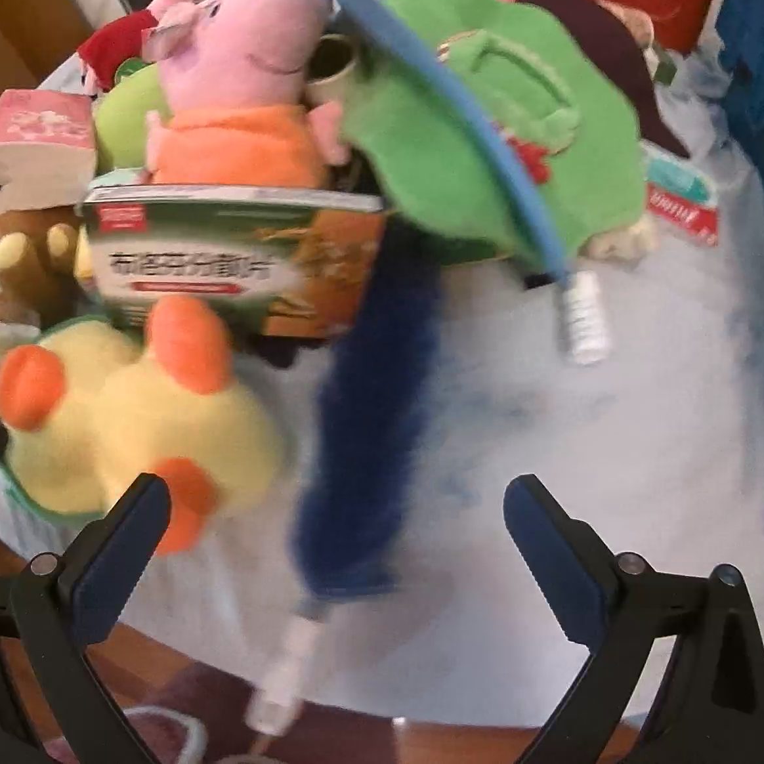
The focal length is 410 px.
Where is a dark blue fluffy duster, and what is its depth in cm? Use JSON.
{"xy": [351, 513], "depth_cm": 20.8}
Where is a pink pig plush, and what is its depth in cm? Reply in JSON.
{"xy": [234, 54], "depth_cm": 14.7}
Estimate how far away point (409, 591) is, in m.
0.19
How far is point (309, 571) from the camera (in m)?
0.20
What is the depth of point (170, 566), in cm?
21.3
